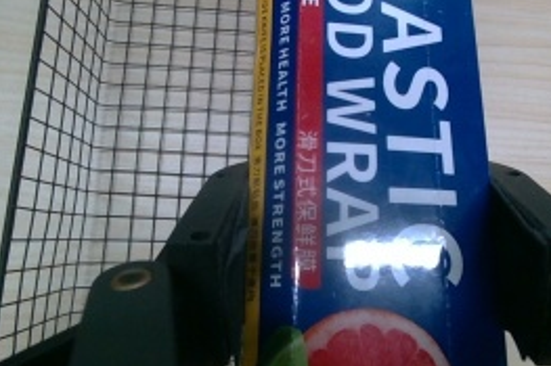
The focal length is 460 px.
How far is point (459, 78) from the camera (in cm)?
9.7
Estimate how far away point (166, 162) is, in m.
0.266
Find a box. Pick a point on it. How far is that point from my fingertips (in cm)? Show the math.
Where the fingertips would meet: at (359, 197), depth ≈ 11.4 cm
Box: at (373, 335), depth ≈ 7.9 cm
Forward = object depth − fingertip depth = 7.9 − 11.4 = -3.5 cm
Right of the fingertips ≈ 0.0 cm
Down from the fingertips ≈ 2.2 cm
Distance = √(forward² + right² + down²) = √((-3.5)² + 0.0² + 2.2²) = 4.1 cm
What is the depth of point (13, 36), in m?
0.268
